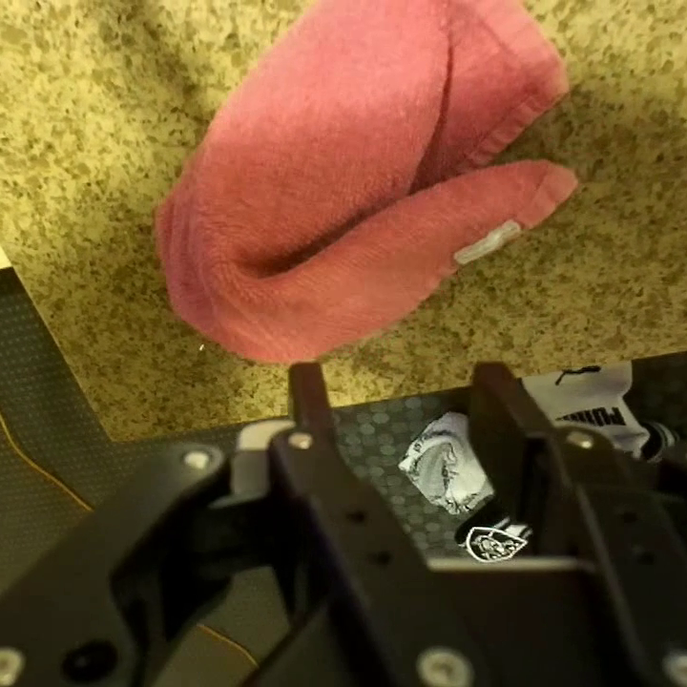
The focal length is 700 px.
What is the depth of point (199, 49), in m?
0.30
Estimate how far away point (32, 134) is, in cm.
32.6
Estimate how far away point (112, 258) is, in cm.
35.9
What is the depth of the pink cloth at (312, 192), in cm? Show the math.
True span ≈ 17.7 cm
Edges: (169, 292), (540, 34)
Span in the image = sqrt((540 - 169)^2 + (292 - 34)^2) = 452 px
Depth = focal length * true span / span in the image = 700 * 17.7 / 452 = 27.4 cm
